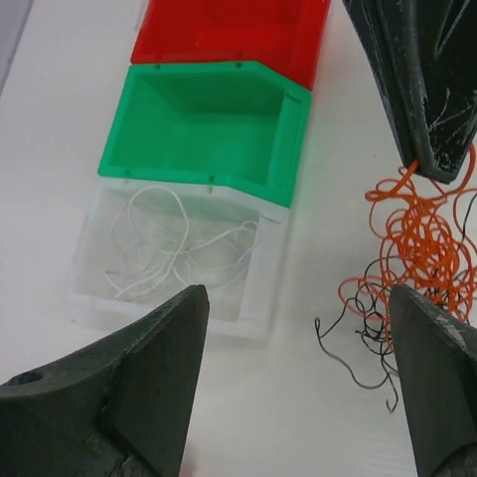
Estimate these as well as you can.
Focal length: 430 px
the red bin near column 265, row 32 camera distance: 48.5 cm
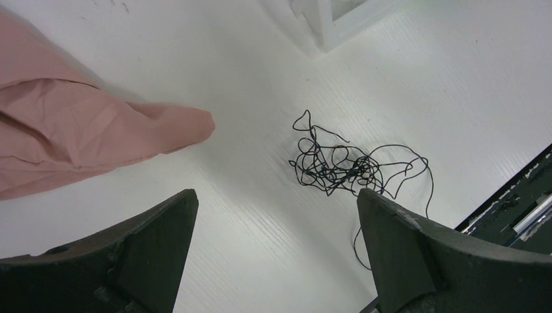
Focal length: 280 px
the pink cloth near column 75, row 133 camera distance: 25.6 cm
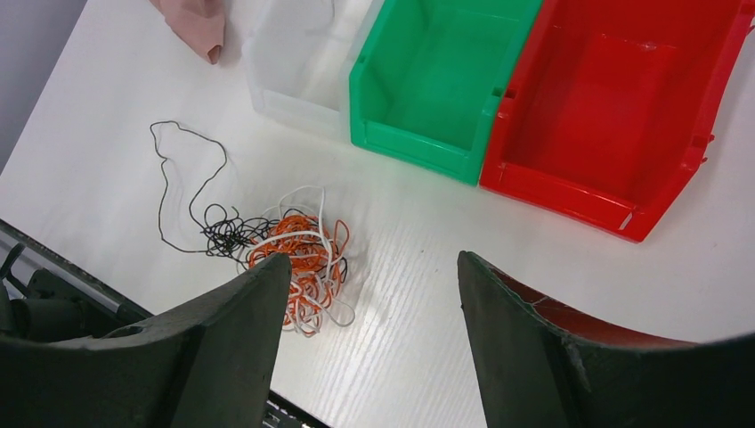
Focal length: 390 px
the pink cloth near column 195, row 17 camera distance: 43.5 cm
